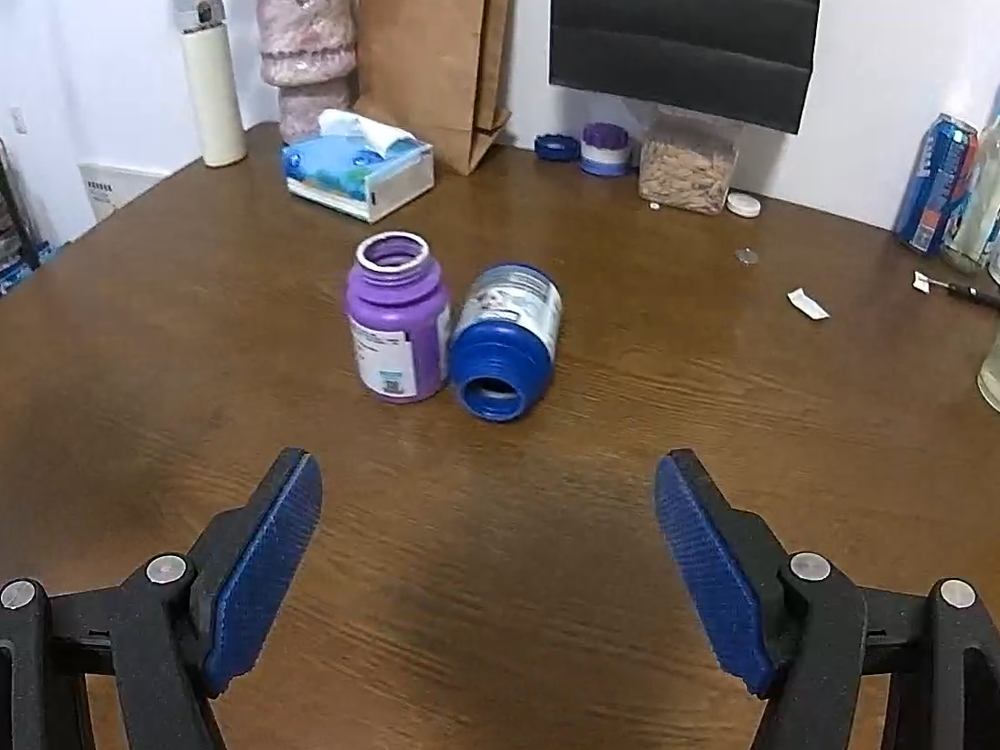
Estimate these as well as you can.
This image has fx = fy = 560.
I want to know how far the purple bottle at column 397, row 300 is from the camera.
[A] 16 cm
[B] 32 cm
[C] 122 cm
[D] 62 cm
[B]
For a two-finger grasp, how wide is the purple bottle at column 397, row 300?
[A] 6 cm
[B] 12 cm
[A]
Before I go further, how long is the purple bottle at column 397, row 300?
[A] 11 cm
[B] 7 cm
[C] 17 cm
[D] 27 cm
[A]
